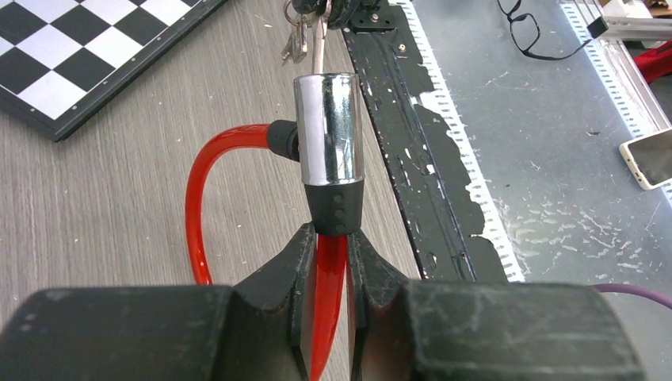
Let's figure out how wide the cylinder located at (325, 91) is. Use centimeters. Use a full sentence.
A grasp on the cylinder located at (325, 91) requires a jaw opening of about 2.3 centimeters.
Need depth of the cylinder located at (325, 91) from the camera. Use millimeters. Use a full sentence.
The camera is separated from the cylinder located at (325, 91) by 116 millimeters.
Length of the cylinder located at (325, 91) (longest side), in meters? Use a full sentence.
The length of the cylinder located at (325, 91) is about 0.038 meters.
